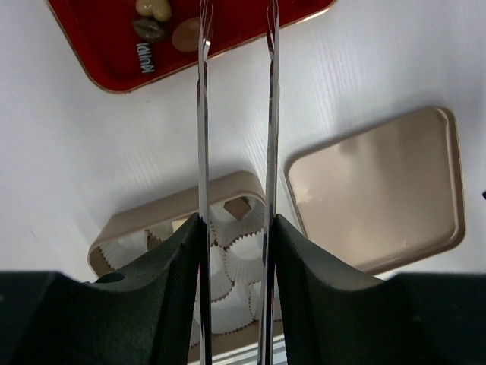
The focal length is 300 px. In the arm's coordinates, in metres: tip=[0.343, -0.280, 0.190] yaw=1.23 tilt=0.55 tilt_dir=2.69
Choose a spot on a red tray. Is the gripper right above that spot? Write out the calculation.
Red tray: at (103, 39)
Going straight down, the gripper lands at: (227, 147)
Error right in the image ≈ -0.112 m
Error up in the image ≈ 0.103 m
Image right, in the arm's axes = (cos(yaw), sin(yaw)) = (cos(1.23), sin(1.23)) = (0.334, 0.942)
Image up, in the arm's axes = (-sin(yaw), cos(yaw)) = (-0.942, 0.334)
Move = error right · image right + error up · image up = -0.112 · (0.334, 0.942) + 0.103 · (-0.942, 0.334) = (-0.134, -0.071) m
Goal = tip + move = (0.343, -0.280) + (-0.134, -0.071) = (0.209, -0.351) m
Length of the move = √((-0.134)² + (-0.071)²) = 0.152 m
Lined up (within 0.02 m)? 0.152 ≥ 0.02, so no
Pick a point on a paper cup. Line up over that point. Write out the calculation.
Paper cup: at (122, 251)
Going straight down, the gripper lands at: (227, 147)
Error right in the image ≈ -0.118 m
Error up in the image ≈ -0.112 m
Image right, in the arm's axes = (cos(yaw), sin(yaw)) = (cos(1.23), sin(1.23)) = (0.334, 0.942)
Image up, in the arm's axes = (-sin(yaw), cos(yaw)) = (-0.942, 0.334)
Move = error right · image right + error up · image up = -0.118 · (0.334, 0.942) + (-0.112) · (-0.942, 0.334) = (0.066, -0.149) m
Goal = tip + move = (0.343, -0.280) + (0.066, -0.149) = (0.409, -0.429) m
Length of the move = √(0.066² + (-0.149)²) = 0.163 m
Lined up to begin with (within 0.02 m)? 0.163 ≥ 0.02, so no
